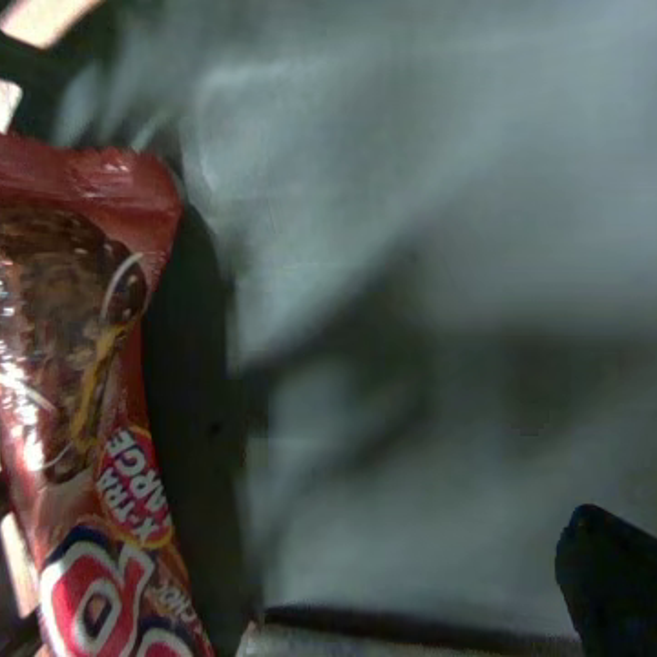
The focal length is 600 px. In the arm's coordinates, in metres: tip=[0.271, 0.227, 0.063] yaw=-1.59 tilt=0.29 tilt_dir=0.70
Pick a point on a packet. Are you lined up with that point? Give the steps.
Packet: at (55, 218)
Going straight down, the gripper lands at: (306, 425)
Offset right in the image ≈ -0.041 m
Offset up in the image ≈ 0.049 m
Image right, in the arm's axes = (cos(yaw), sin(yaw)) = (cos(-1.59), sin(-1.59)) = (-0.019, -1.000)
Image up, in the arm's axes = (-sin(yaw), cos(yaw)) = (1.000, -0.019)
Move = offset right × image right + offset up × image up = -0.041 × (-0.019, -1.000) + 0.049 × (1.000, -0.019) = (0.050, 0.040) m
Target = tip + move = (0.271, 0.227) + (0.050, 0.040) = (0.321, 0.267) m
Length of the move = √(0.050² + 0.040²) = 0.064 m
Lined up (within 0.02 m)? 0.064 ≥ 0.02, so no
